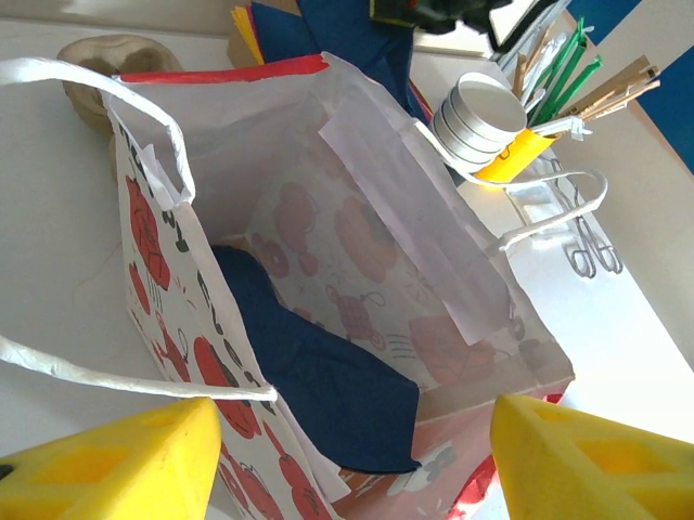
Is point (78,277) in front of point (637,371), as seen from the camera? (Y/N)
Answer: Y
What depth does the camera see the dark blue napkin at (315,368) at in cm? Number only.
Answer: 25.7
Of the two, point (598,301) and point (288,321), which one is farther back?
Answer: point (598,301)
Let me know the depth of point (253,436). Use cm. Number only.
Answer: 19.6
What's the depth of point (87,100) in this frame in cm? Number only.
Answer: 38.1
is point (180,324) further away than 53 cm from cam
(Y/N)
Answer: N
